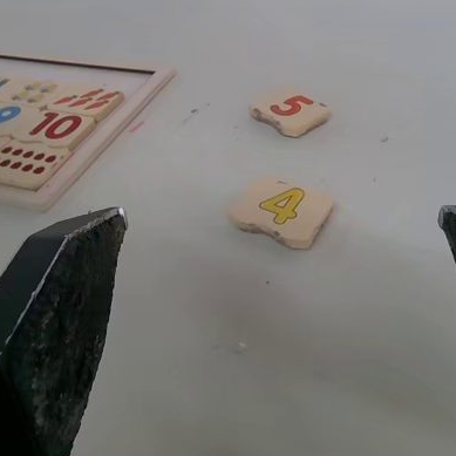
Looking at the picture, what's the actual width of the tile at [288, 212]? In cm, please. Digits only.
Answer:
3.5
what is distance of the tile at [288, 212] to the camera
In cm, please. Digits only.
Answer:
17.5
What distance separates the puzzle board at [5, 128] from the camera? In cm, please. Digits only.
Answer:
23.8
What's the 3D distance the puzzle board at [5, 128] to the tile at [288, 212]? In cm, please. Digits only.
Answer:
16.0
